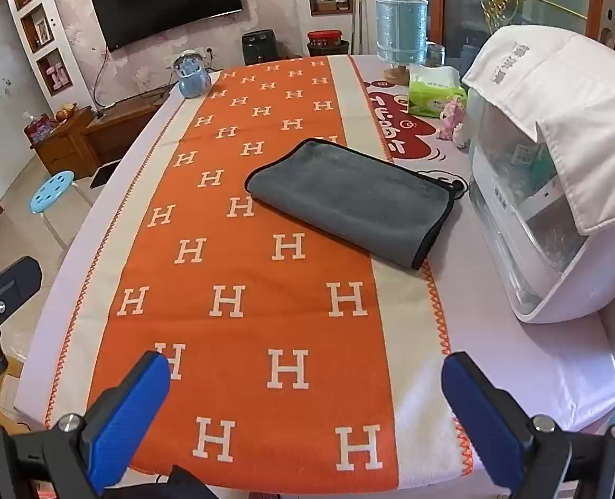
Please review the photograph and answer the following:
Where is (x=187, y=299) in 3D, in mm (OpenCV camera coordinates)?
(-160, 66, 406)

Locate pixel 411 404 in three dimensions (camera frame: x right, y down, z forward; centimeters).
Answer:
(10.6, 15.7, 29.0)

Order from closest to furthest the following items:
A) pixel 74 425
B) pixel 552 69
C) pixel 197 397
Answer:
pixel 74 425 < pixel 552 69 < pixel 197 397

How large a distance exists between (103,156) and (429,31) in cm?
248.8

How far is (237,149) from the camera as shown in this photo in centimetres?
62.9

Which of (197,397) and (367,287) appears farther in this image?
(367,287)

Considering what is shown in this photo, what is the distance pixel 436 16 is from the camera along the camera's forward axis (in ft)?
2.486

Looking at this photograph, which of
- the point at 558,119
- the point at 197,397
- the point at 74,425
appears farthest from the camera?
the point at 197,397

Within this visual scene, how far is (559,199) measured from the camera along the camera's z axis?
23.1cm

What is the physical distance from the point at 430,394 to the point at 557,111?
0.297m

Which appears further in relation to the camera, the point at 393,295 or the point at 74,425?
the point at 393,295

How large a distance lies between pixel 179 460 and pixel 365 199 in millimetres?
422

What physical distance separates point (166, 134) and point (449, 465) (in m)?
0.869

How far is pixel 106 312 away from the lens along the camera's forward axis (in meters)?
0.405

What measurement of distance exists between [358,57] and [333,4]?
4.136 feet

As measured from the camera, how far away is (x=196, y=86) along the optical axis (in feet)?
2.826

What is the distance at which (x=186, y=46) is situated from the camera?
1.949 metres

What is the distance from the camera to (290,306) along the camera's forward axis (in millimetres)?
385

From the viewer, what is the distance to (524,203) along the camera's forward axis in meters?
0.297

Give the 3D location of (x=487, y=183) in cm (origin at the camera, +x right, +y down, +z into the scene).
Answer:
(22.3, -8.3, 35.1)

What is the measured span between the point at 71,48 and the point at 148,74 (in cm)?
78.9

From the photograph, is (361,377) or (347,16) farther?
(347,16)

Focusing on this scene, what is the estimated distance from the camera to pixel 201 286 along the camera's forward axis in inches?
16.48
